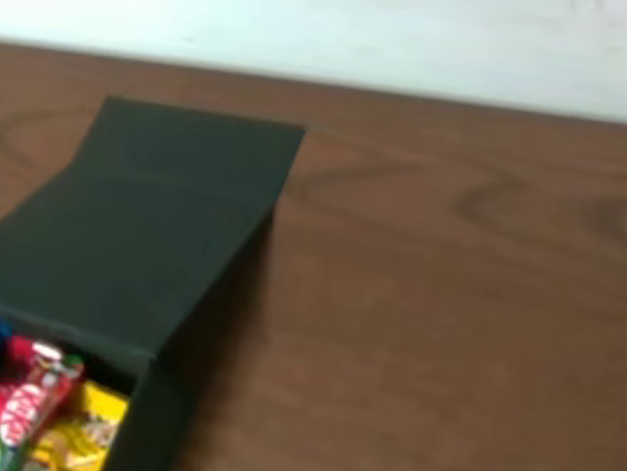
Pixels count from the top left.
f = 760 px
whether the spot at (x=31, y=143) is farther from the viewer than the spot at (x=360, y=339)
yes
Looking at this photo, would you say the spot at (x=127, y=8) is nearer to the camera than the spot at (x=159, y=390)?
no
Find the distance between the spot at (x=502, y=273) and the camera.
54.0 cm
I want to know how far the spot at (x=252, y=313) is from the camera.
56.1 cm
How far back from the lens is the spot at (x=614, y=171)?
56.3 cm
